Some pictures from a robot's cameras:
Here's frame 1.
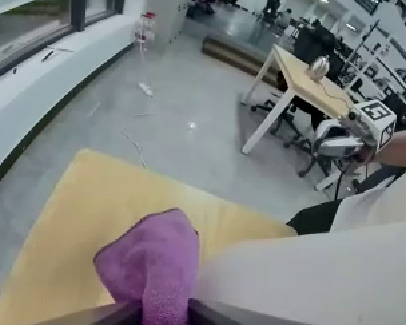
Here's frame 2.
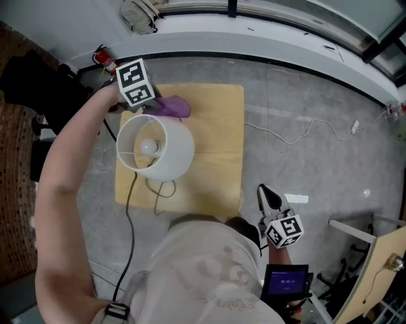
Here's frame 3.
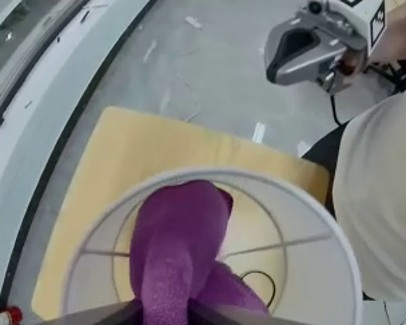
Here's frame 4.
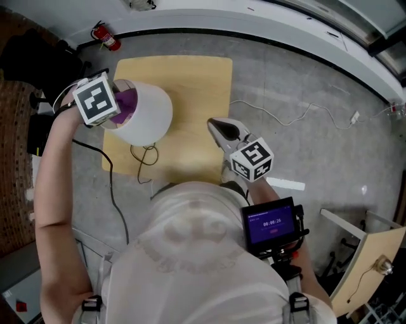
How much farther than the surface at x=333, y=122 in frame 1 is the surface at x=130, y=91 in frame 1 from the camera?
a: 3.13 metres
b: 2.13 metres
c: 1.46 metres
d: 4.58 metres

c: 1.46 metres

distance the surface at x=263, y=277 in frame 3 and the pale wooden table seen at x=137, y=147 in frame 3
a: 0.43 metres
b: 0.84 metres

a: 0.43 metres

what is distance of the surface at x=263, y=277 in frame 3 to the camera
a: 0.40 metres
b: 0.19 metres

a: 0.40 metres

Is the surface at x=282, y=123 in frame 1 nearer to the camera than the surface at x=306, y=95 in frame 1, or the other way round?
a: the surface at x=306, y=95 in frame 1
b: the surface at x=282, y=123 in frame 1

a: the surface at x=306, y=95 in frame 1

